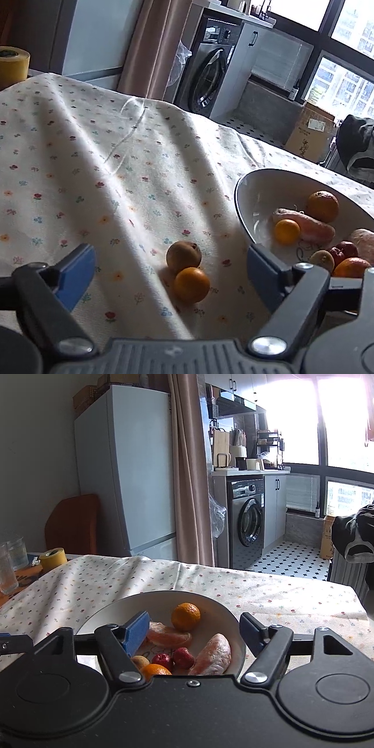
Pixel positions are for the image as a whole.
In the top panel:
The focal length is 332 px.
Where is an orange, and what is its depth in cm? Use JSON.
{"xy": [192, 284], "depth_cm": 21.5}
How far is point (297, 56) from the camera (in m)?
2.58
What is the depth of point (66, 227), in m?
0.24
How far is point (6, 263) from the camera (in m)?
0.20
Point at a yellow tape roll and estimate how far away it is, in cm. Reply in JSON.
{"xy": [3, 63], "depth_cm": 38.3}
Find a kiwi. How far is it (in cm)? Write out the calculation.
Position in the image: (183, 256)
Endpoints: (166, 260), (200, 250)
Span in the image = √((200 − 166)² + (260 − 250)²) = 35 px
Real span ≈ 2.6 cm
Distance from the camera = focal length × real span ÷ span in the image = 332 × 2.6 ÷ 35 = 24.7 cm
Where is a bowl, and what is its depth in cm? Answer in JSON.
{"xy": [242, 195], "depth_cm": 30.2}
